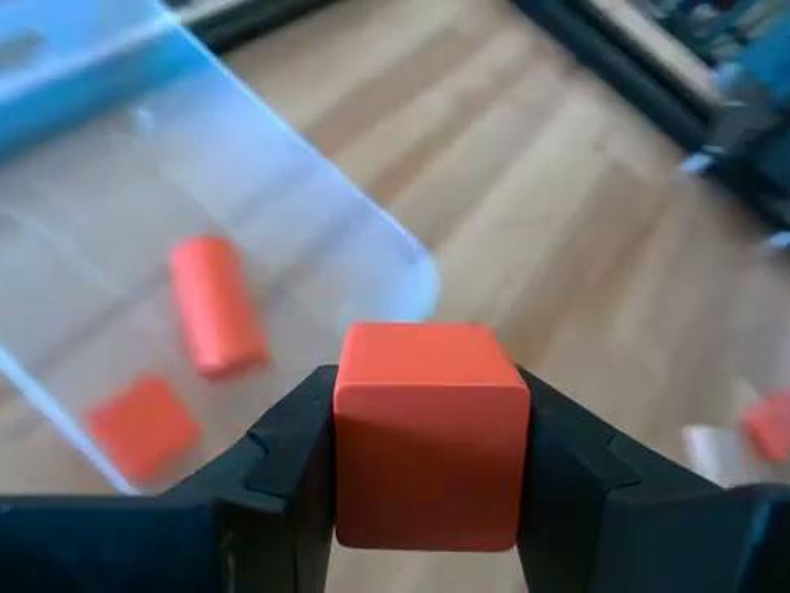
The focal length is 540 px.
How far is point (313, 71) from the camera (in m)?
0.368
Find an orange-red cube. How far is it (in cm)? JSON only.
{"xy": [144, 427], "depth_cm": 19.7}
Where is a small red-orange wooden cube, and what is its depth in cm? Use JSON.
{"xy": [433, 394], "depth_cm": 8.2}
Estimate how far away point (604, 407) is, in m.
0.326
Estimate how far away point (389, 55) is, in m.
0.407
